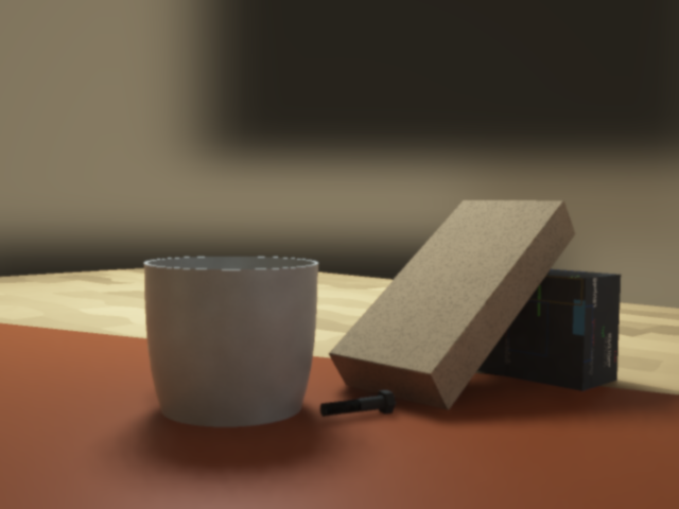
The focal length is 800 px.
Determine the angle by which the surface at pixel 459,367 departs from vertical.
Approx. 0°.
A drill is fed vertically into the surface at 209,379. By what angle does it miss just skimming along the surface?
Approx. 8°.
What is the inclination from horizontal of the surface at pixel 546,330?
Approx. 90°.
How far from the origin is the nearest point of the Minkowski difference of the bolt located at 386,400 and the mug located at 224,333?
Approx. 11 millimeters.
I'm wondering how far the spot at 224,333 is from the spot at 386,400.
Approx. 80 millimeters.
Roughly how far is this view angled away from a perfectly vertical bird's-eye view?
Approx. 86°.
